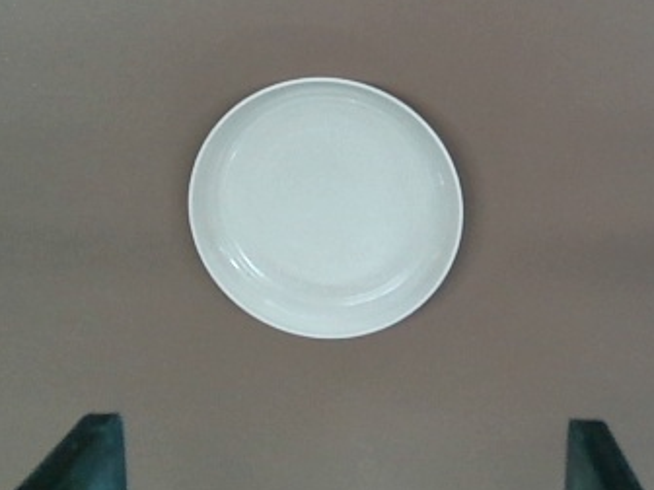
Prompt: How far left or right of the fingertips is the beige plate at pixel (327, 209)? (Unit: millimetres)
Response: 41 left

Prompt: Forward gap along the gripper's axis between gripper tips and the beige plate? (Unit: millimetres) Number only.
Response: 401

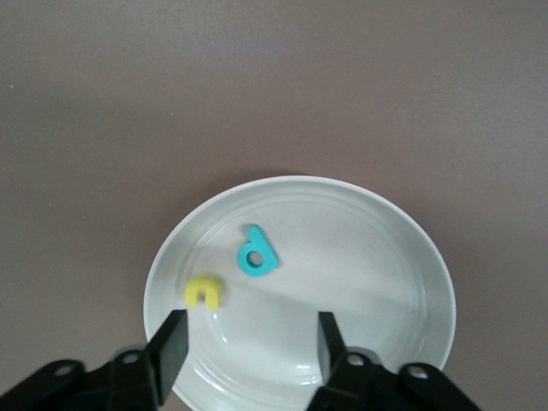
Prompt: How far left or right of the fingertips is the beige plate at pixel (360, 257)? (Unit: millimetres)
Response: 66 right

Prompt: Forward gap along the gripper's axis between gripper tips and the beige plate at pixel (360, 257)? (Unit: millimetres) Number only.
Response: 56

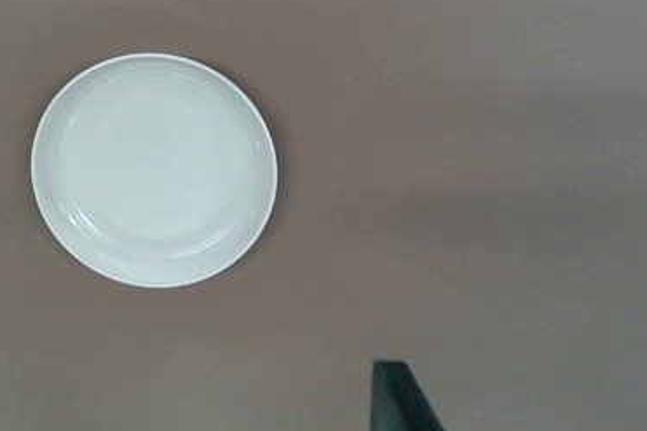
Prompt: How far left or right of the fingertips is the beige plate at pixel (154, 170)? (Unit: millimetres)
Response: 44 left

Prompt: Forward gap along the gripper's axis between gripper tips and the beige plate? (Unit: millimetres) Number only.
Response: 401

